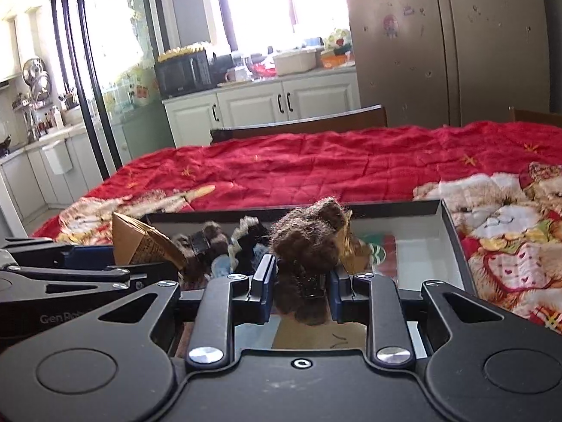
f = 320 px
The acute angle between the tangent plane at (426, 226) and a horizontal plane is 53 deg.
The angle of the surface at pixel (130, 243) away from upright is 44 deg.
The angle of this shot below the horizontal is 29 deg.
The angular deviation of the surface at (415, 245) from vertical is 86 deg.
